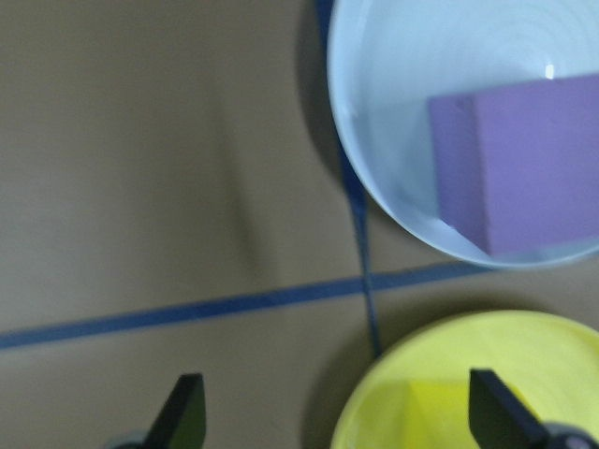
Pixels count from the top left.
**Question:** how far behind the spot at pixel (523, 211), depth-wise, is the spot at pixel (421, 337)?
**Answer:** approximately 6.4 centimetres

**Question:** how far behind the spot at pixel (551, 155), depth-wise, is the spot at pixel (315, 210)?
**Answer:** approximately 6.0 centimetres

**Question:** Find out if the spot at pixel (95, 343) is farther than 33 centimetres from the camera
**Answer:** no

